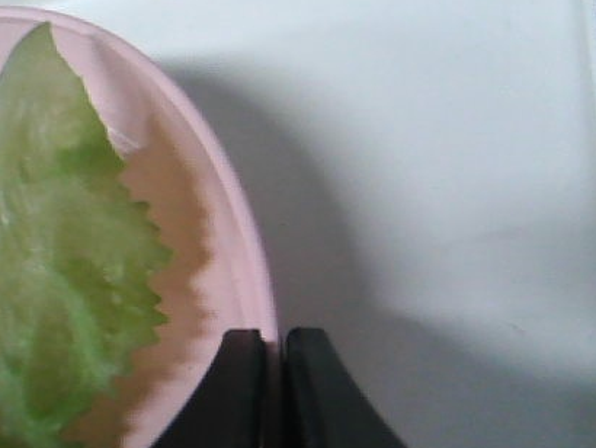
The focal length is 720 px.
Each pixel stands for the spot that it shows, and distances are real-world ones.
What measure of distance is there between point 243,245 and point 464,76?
82 mm

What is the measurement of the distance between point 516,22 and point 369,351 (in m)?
0.09

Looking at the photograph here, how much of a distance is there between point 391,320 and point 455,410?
25mm

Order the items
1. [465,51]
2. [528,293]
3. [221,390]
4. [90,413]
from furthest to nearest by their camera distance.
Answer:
[465,51], [528,293], [90,413], [221,390]

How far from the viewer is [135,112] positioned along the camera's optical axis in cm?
15.5

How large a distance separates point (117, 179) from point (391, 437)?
0.08 meters

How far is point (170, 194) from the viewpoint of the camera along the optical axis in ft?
0.50

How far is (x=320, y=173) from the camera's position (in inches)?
7.58

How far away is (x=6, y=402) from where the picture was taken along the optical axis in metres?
0.13

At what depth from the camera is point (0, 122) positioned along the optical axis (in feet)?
0.47

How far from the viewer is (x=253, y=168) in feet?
0.66

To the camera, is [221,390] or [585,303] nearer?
[221,390]

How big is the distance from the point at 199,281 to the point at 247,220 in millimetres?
20

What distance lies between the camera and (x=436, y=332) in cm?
16.6

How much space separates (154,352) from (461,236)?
0.08 metres

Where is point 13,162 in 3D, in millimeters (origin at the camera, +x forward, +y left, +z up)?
(141, 56, 12)

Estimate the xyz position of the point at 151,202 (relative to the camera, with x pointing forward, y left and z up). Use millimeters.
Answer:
(151, 31, 4)

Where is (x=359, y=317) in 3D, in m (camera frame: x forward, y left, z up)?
(0.175, -0.015, -0.023)

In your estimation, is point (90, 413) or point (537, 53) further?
point (537, 53)

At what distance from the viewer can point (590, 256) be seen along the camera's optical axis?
156mm

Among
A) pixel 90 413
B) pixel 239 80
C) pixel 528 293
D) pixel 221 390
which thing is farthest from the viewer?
pixel 239 80

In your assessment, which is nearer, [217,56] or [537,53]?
[537,53]

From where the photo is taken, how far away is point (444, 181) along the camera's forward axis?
178 mm
